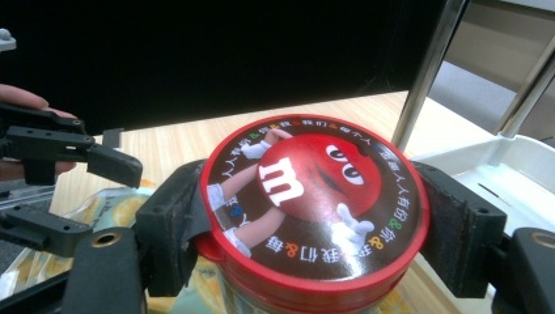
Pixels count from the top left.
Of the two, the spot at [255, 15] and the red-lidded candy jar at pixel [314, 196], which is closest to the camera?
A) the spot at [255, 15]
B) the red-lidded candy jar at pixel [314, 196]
B) the red-lidded candy jar at pixel [314, 196]

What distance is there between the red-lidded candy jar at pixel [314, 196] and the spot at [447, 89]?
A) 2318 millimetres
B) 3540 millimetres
A) 2318 millimetres

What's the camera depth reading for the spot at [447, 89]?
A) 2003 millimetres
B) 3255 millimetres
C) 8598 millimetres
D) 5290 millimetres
A) 2003 millimetres

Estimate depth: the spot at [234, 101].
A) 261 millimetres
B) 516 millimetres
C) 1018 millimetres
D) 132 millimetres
C) 1018 millimetres

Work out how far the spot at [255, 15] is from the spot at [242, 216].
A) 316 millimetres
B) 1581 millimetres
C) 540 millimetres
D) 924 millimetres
D) 924 millimetres

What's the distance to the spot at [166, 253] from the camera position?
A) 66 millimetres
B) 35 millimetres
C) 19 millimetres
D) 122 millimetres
A) 66 millimetres

